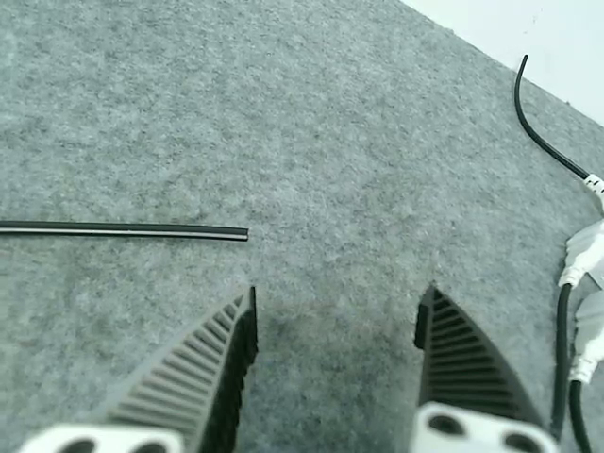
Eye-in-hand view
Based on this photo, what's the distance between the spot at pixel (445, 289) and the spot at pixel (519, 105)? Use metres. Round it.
Roughly 0.22 m
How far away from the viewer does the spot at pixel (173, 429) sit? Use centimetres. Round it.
Roughly 8 cm
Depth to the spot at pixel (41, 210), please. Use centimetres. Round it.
Roughly 17 cm
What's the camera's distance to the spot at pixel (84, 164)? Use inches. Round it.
Roughly 7 in
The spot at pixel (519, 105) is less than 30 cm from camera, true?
No
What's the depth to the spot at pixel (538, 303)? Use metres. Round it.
Roughly 0.24 m
